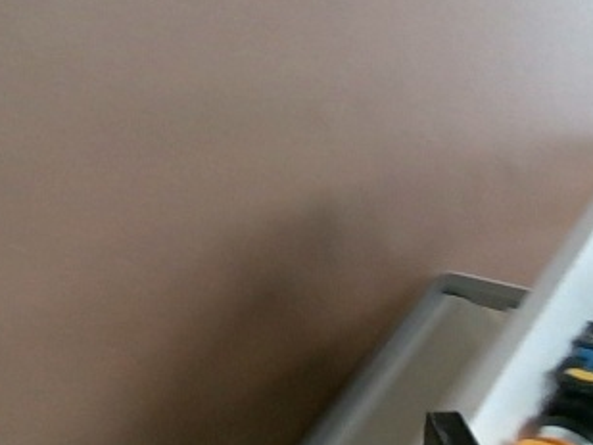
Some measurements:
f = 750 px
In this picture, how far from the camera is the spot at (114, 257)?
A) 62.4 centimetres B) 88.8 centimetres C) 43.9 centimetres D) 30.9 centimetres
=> C) 43.9 centimetres
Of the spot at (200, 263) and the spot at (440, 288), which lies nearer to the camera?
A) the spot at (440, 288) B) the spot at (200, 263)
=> B) the spot at (200, 263)
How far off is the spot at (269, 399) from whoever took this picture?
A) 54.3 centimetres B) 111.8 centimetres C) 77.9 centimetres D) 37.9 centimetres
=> A) 54.3 centimetres
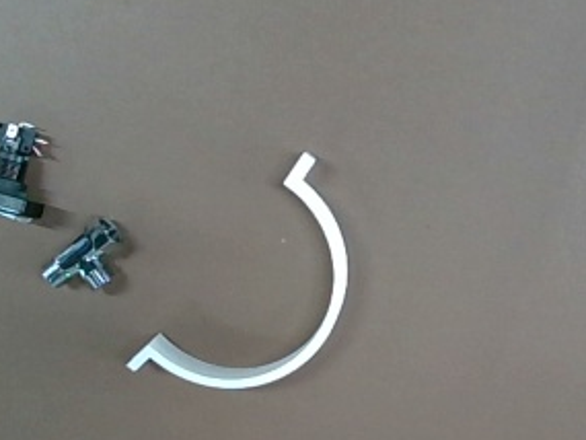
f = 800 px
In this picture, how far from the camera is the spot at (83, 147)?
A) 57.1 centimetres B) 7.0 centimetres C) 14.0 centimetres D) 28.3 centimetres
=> A) 57.1 centimetres
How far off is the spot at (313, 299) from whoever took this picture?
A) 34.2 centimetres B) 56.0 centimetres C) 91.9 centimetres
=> B) 56.0 centimetres
